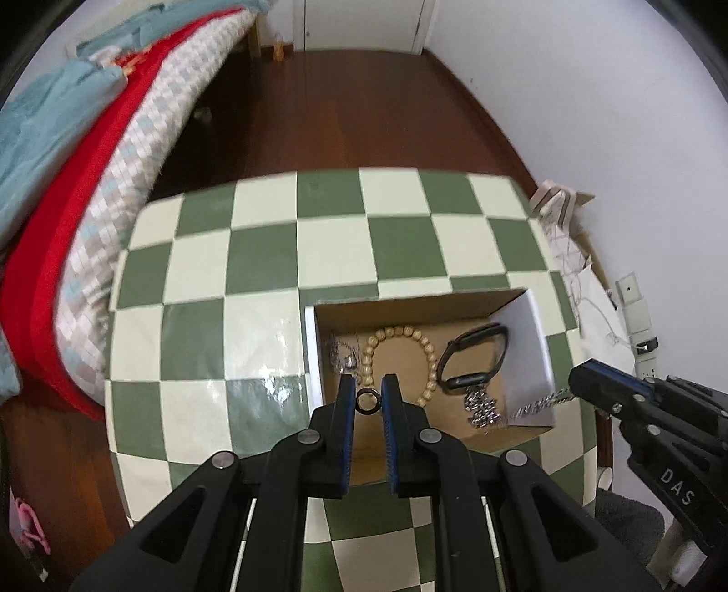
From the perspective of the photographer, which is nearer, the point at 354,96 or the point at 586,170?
the point at 586,170

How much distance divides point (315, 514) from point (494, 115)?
5.114 feet

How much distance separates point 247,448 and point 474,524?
0.224 metres

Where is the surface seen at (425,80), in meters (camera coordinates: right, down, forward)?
(0.360, -1.381, 1.249)

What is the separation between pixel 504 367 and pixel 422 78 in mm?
1801

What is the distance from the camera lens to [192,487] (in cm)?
4.8

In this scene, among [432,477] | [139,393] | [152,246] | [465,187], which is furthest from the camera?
[465,187]

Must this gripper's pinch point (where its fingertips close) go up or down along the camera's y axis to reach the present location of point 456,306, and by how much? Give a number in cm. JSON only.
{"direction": "up", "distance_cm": 3.7}

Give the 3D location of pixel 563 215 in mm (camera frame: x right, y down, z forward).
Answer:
(582, -275, 640)

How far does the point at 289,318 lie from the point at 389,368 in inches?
4.00

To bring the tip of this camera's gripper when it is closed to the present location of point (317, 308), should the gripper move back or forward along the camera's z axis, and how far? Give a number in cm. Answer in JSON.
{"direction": "forward", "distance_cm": 5.8}

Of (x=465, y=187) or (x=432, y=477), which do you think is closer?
(x=432, y=477)

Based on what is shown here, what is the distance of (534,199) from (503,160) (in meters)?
0.636

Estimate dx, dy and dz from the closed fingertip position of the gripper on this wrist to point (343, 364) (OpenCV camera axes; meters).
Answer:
(-0.020, 0.013, 0.111)

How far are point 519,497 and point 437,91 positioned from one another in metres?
1.779

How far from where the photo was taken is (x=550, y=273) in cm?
30.7

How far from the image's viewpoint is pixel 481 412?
23.5 cm

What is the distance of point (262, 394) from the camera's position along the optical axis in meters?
0.227

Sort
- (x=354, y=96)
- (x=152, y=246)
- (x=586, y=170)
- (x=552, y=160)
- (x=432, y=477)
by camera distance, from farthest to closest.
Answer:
(x=354, y=96), (x=552, y=160), (x=586, y=170), (x=152, y=246), (x=432, y=477)

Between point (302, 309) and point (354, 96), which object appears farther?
point (354, 96)

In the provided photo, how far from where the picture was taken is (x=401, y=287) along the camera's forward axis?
10.80 inches

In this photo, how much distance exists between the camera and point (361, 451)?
0.220 metres

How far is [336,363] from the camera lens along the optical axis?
0.240m

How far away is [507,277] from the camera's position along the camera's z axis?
294 mm

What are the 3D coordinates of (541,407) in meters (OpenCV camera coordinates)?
(0.146, 0.081, 0.189)

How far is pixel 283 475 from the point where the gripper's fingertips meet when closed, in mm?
76

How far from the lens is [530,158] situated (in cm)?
90.0
